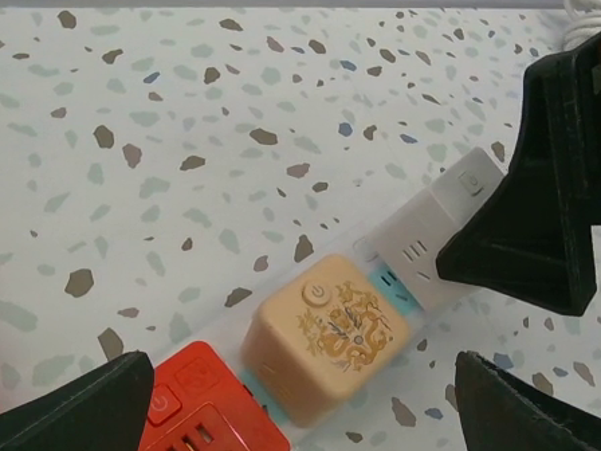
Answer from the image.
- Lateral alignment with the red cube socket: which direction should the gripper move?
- left
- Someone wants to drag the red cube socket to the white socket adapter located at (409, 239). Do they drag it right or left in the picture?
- right
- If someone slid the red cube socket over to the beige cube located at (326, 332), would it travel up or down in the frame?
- up
